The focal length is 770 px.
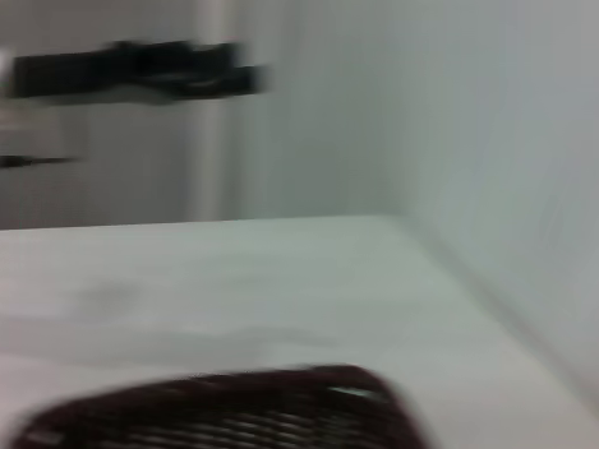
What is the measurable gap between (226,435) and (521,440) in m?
0.251

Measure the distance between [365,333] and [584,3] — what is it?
34.4 centimetres

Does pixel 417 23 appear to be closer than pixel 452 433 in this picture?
No

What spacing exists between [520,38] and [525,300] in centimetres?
24.4

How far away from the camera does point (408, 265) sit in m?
0.871

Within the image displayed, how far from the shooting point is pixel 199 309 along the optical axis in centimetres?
75.9

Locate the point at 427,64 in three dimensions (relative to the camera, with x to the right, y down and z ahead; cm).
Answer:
(14.9, -18.7, 89.7)

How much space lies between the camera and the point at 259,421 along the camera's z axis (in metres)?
0.445

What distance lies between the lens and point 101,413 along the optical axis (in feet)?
1.378

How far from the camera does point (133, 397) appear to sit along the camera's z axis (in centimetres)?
42.5

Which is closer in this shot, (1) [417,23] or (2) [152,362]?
(2) [152,362]

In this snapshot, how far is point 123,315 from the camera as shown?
74.0cm

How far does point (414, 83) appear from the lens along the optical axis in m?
0.934

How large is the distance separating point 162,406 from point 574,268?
1.240 feet

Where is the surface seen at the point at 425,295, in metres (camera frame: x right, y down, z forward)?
(0.132, 0.074, 0.803)

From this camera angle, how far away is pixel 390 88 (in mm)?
1009

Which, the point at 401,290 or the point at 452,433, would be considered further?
the point at 401,290

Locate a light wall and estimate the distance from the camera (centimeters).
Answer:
(540, 105), 67.9 centimeters
